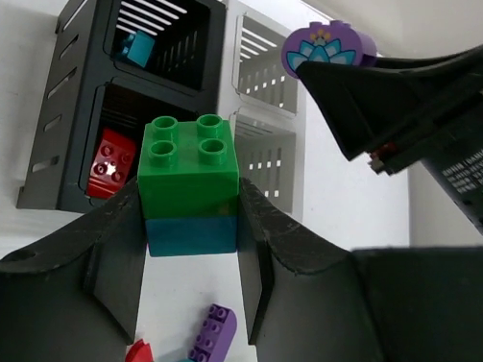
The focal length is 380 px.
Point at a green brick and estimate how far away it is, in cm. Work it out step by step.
Pixel: (188, 169)
Opposite edges: (139, 168), (237, 164)
Size in pixels = √((237 - 139)² + (168 - 164)²) = 98 px
Real size ≈ 3.1 cm
Depth = focal length × real size / size in pixels = 380 × 3.1 / 98 = 12.0 cm
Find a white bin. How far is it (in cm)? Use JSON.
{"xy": [267, 143], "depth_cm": 37.4}
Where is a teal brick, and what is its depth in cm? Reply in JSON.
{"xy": [207, 234], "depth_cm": 12.8}
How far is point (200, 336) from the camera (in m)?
0.402
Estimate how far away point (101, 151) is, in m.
0.309
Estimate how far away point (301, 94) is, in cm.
36.4
